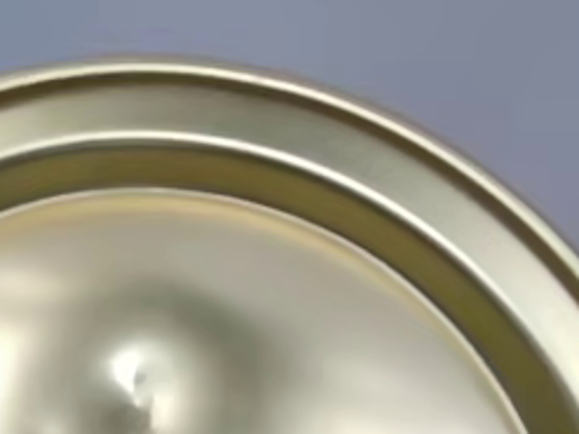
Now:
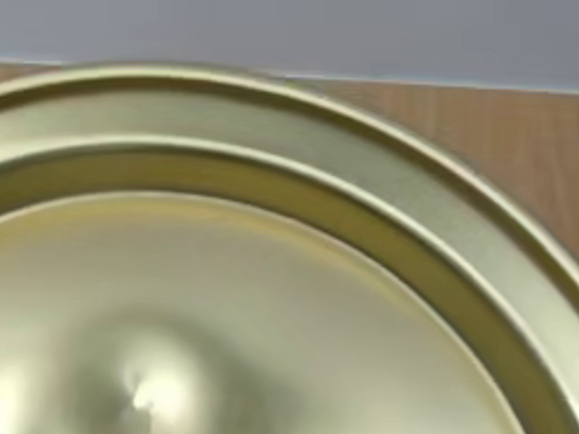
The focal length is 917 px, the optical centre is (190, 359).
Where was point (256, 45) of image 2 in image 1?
hidden
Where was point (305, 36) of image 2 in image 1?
hidden
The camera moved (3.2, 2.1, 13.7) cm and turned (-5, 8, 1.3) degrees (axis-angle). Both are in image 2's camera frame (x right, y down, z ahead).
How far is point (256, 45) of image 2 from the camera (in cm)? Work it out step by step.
Same point in image 1: hidden, so can't triangulate
Depth ≈ 32.3 cm
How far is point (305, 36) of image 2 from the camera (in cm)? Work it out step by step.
Same point in image 1: hidden, so can't triangulate
Depth ≈ 31.2 cm
